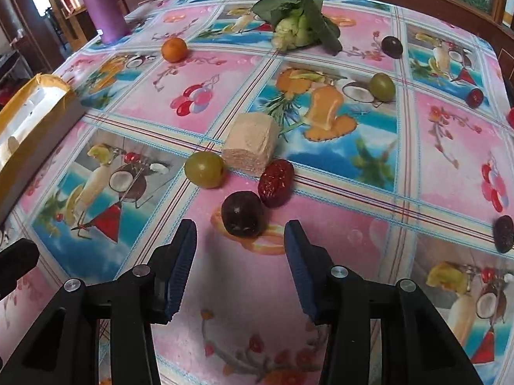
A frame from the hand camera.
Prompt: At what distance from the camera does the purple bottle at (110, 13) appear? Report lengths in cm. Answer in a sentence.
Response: I'd estimate 34.6 cm.

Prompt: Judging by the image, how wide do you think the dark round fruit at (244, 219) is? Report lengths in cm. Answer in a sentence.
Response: I'd estimate 2.4 cm.

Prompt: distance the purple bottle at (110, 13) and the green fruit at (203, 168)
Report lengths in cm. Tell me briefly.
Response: Straight line: 41.9 cm.

